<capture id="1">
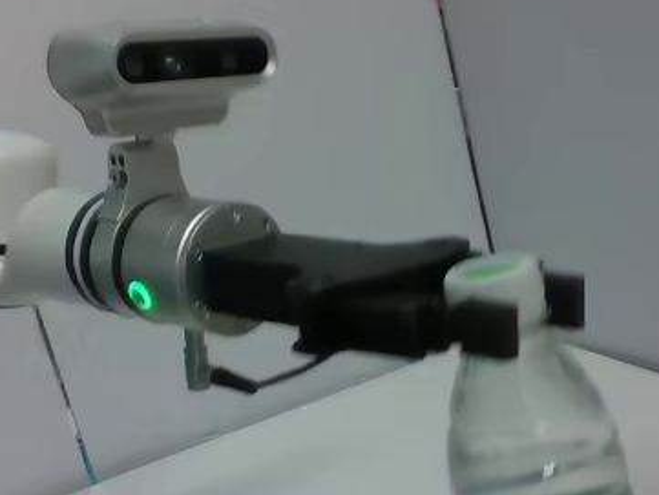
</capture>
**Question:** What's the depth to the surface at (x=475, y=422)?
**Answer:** Approximately 38 centimetres.

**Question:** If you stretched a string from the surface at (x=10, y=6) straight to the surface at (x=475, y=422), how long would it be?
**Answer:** Close to 58 centimetres.

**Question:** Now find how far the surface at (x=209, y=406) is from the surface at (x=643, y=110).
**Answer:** 42 centimetres

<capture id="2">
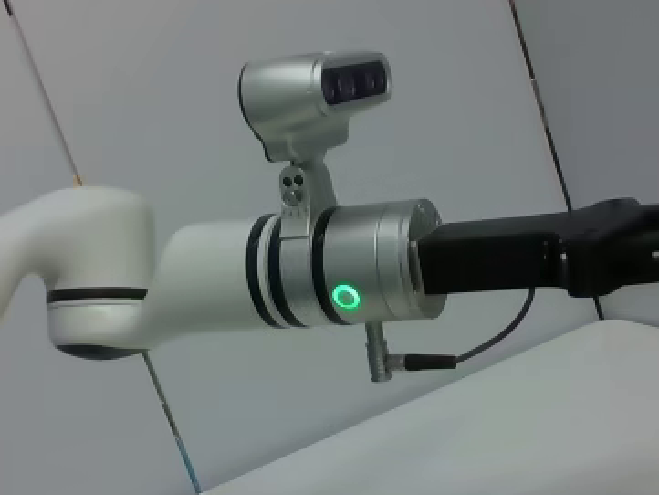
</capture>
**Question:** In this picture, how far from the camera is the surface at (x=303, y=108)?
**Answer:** About 50 centimetres.

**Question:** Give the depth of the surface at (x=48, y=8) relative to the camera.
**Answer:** 83 centimetres from the camera.

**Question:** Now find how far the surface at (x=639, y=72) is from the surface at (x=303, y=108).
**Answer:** approx 42 centimetres

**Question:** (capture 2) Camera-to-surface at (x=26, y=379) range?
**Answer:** 85 centimetres or so.

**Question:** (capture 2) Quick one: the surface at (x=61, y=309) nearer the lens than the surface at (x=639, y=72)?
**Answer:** yes

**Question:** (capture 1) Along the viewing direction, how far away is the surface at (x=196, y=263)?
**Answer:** The depth is 44 centimetres.

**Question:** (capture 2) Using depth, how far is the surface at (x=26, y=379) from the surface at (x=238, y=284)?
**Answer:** Approximately 36 centimetres.

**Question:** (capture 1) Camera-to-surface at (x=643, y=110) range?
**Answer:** It's roughly 76 centimetres from the lens.

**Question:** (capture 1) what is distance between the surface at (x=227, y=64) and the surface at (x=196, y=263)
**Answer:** Roughly 9 centimetres.

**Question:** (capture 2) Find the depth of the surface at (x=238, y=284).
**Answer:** Around 55 centimetres.

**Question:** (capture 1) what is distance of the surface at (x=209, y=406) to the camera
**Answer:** I'd say 93 centimetres.

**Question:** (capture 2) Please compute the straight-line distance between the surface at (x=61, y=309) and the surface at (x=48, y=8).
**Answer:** Somewhere around 33 centimetres.

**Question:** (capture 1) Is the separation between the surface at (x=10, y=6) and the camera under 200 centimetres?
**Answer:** yes

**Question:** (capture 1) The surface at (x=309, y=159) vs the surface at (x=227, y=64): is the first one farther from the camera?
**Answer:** yes

